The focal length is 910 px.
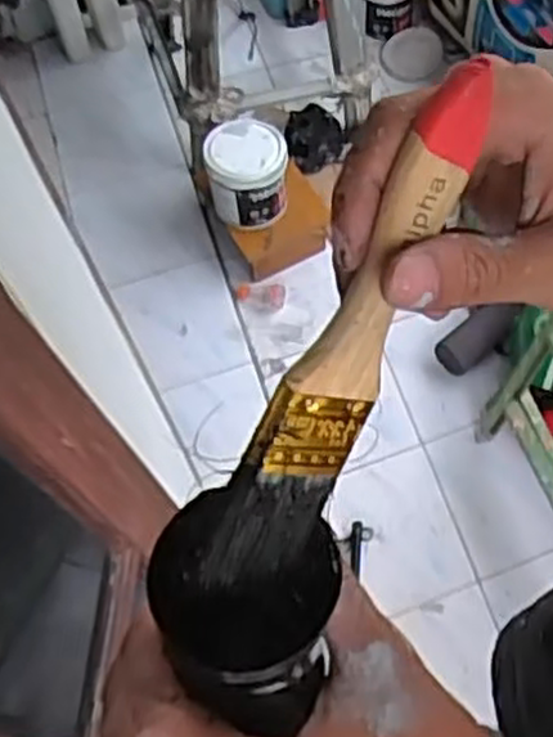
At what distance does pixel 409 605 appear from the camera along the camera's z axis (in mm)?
1846

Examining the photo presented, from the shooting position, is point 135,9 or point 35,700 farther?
point 135,9

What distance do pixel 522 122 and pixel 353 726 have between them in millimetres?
201

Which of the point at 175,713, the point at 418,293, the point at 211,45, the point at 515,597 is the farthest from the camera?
the point at 211,45

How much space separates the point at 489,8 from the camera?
6.977 feet

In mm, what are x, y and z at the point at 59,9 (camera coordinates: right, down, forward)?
(-598, -987, 2481)

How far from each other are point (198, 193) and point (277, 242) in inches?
13.29

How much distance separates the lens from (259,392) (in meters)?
2.131

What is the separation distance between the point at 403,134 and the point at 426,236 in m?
0.029

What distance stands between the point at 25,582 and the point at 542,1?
1.663 meters

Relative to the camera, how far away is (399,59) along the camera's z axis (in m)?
2.555

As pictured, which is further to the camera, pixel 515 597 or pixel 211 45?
pixel 211 45

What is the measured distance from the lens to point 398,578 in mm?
1855

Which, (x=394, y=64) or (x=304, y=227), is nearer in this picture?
(x=304, y=227)

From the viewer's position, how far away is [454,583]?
1.869 meters

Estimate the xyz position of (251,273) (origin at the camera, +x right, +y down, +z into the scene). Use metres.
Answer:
(-0.058, -0.233, 2.209)

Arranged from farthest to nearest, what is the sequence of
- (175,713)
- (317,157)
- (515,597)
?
(317,157) > (515,597) > (175,713)

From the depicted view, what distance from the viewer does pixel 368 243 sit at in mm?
245

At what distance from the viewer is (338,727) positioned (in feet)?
1.046

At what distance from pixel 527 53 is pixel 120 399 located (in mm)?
1263

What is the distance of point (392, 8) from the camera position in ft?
7.960

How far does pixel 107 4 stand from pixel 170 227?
2.391ft

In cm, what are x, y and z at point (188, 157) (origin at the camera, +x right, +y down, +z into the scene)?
(-23.7, -56.8, 244.1)
